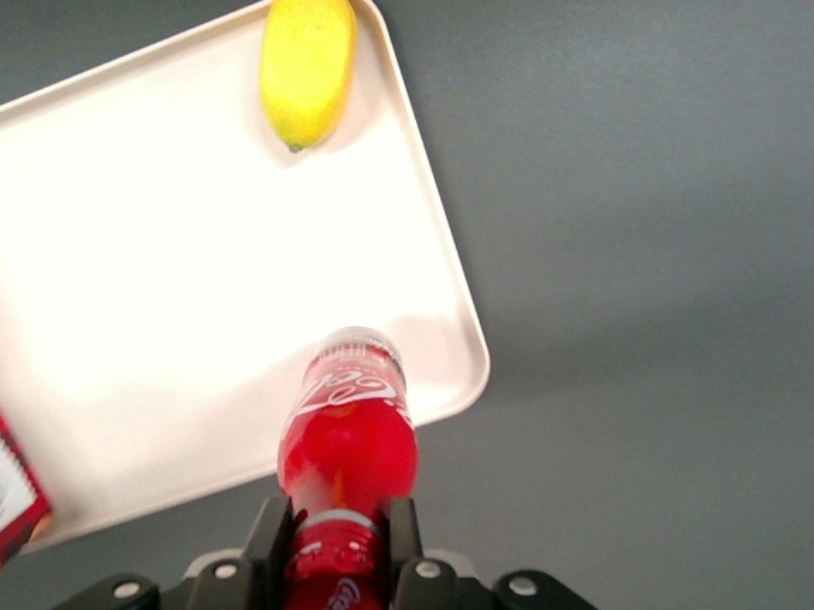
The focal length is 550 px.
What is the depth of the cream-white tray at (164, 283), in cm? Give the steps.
Physical size ≈ 26.9 cm
Edge pixels: (122, 58), (257, 477)
Size in pixels = √((257 - 122)² + (477 - 58)²) = 440 px
Distance = focal length × physical size / size in pixels = 550 × 26.9 / 440 = 33.6 cm
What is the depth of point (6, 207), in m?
0.326
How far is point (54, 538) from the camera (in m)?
0.377
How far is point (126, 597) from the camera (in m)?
0.100
